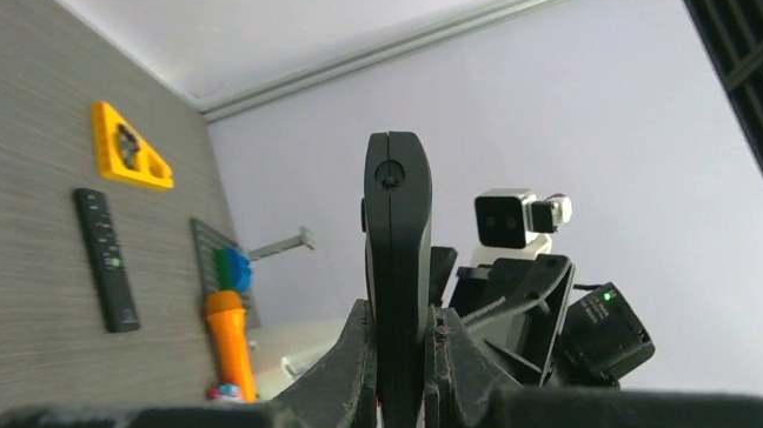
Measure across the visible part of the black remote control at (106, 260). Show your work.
Physical size ≈ 15.1 cm
Edge pixels: (88, 189), (124, 332)
Size in the image = √((124 - 88)² + (332 - 189)²) = 147 px
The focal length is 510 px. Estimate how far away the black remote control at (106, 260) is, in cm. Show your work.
Distance from the camera = focal length × physical size / size in the image = 510 × 15.1 / 147 = 52.4 cm
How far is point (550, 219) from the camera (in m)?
0.37
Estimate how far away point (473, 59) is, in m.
0.96
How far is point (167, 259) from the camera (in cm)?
64.7
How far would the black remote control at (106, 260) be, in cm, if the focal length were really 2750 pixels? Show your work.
Distance from the camera = focal length × physical size / size in the image = 2750 × 15.1 / 147 = 282.5 cm
